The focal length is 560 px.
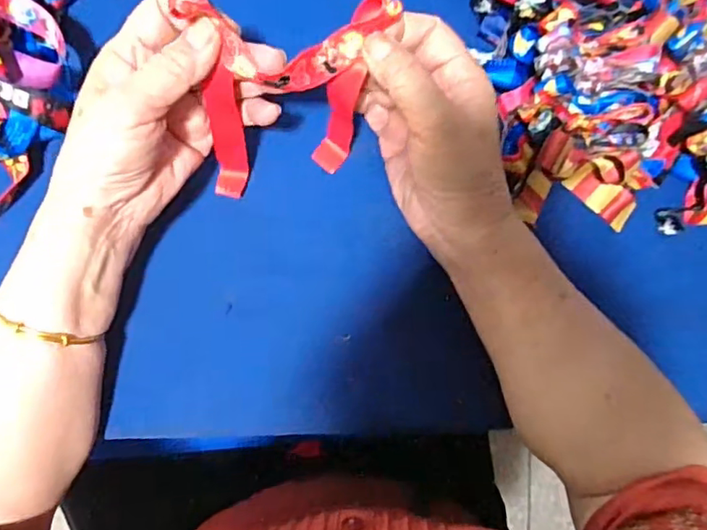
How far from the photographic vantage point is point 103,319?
0.328m

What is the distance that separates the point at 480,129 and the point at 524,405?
18.8 cm

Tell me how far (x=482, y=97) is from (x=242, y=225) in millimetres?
181

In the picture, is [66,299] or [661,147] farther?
[661,147]

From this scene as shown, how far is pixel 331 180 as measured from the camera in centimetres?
40.8

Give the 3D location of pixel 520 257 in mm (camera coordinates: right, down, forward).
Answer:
(97, -4, 338)

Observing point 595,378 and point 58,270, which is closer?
point 58,270

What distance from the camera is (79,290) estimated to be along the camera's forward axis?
313mm

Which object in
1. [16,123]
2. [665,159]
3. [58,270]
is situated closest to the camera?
[58,270]

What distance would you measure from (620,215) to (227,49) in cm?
31.5

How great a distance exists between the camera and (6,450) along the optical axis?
301mm

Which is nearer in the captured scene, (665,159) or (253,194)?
(253,194)

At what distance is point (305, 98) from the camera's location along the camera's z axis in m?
0.389

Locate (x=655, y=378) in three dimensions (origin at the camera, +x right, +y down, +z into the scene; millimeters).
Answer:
(194, 74, 372)

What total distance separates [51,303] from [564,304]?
0.305 metres

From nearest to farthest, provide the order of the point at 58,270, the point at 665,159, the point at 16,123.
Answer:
1. the point at 58,270
2. the point at 16,123
3. the point at 665,159

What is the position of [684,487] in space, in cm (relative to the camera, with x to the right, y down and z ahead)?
(19.9, 13.6, 34.5)

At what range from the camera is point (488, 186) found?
1.072 ft

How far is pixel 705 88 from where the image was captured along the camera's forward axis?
0.432 metres

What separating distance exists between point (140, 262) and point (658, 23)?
401 mm

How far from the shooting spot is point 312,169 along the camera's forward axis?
405 millimetres

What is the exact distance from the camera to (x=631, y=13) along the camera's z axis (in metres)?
0.447

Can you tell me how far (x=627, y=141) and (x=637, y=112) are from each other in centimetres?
2.2
